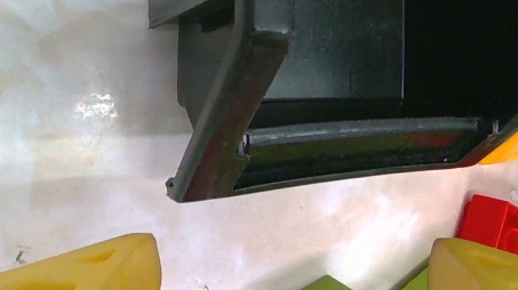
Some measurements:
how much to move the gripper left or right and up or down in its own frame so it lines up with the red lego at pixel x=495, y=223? 0.094 metres to the right; 0.074 metres down.
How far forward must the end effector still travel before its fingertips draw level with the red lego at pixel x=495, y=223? About 0.093 metres.
